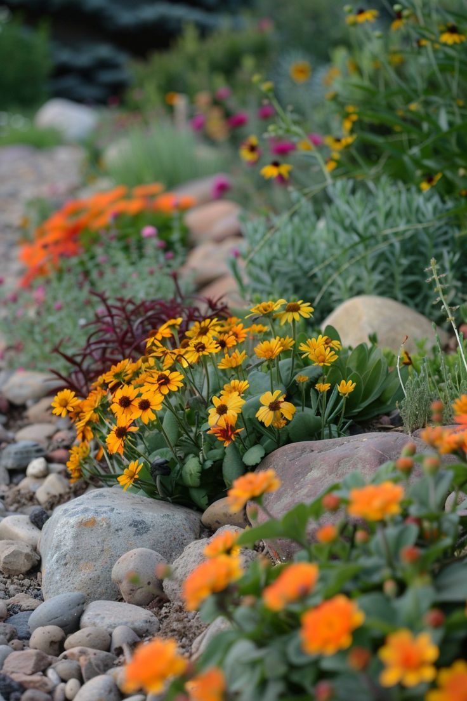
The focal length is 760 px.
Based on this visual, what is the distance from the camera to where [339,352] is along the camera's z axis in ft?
8.02

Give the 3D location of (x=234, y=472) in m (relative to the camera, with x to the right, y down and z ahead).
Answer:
(0.00, 0.35, 2.16)

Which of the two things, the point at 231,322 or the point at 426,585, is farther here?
the point at 231,322

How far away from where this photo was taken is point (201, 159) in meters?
6.99

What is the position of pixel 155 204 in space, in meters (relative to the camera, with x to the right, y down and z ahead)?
(-0.53, -0.98, 5.08)

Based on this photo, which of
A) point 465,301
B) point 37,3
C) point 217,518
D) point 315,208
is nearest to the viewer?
point 217,518

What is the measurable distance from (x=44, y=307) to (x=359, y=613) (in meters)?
3.28

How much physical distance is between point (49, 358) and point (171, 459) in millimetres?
1656

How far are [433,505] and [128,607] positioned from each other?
0.98m

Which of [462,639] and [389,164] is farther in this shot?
[389,164]

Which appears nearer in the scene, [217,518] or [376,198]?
[217,518]

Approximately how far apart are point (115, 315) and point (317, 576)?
1.77 metres

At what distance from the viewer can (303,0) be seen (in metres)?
9.76

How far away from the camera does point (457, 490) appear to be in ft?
4.84

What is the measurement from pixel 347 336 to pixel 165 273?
1416 mm

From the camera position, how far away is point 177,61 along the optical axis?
10.2m

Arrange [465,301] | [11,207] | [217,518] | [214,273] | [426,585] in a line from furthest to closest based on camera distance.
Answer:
[11,207] > [214,273] > [465,301] > [217,518] > [426,585]

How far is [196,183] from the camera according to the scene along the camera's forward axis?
6328mm

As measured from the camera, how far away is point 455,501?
1440mm

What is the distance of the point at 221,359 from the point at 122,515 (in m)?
0.59

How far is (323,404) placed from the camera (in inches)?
86.8

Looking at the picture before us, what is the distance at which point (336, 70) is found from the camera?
218 inches

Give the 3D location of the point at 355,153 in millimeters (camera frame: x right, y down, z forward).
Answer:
(567, -915, 3512)
